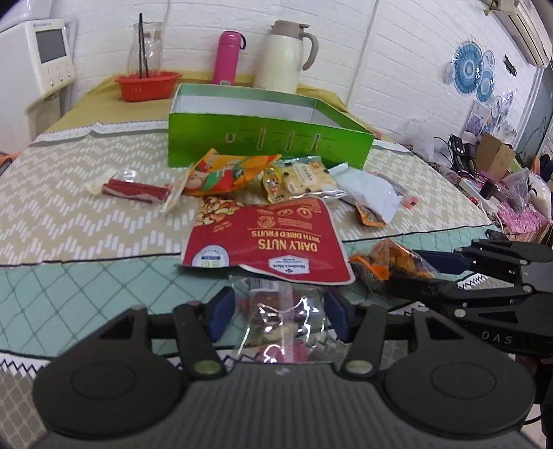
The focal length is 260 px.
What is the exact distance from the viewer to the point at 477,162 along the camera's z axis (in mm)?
1215

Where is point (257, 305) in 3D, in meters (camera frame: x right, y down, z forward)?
(-0.018, 0.048, 0.158)

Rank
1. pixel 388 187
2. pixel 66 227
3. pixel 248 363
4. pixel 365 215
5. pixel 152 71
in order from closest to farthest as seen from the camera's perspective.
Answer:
pixel 248 363
pixel 66 227
pixel 365 215
pixel 388 187
pixel 152 71

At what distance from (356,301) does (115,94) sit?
77.3 cm

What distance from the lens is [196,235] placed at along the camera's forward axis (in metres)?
0.203

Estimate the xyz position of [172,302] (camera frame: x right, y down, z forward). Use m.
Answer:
(-0.075, 0.048, 0.156)

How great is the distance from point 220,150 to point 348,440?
11.78 inches

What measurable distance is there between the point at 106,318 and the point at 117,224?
0.094 meters

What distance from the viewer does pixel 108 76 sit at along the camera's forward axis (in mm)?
526

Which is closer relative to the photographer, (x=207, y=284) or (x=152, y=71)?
(x=207, y=284)

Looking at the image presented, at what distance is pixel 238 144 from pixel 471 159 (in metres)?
1.298

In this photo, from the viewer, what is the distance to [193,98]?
406mm

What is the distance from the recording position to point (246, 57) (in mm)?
656

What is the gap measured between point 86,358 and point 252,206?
0.195 meters

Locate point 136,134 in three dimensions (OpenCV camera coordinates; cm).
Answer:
(-23.9, -15.4, 34.5)

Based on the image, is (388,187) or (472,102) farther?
(472,102)

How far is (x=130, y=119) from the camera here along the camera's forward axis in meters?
0.392

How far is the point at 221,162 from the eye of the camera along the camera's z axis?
0.268 meters

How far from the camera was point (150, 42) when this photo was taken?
43.8 cm

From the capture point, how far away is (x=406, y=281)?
0.168 m

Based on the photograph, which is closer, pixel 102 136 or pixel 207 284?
pixel 207 284

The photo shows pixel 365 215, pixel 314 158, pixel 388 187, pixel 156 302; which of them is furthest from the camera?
pixel 314 158

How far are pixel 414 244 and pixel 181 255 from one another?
24.5 cm
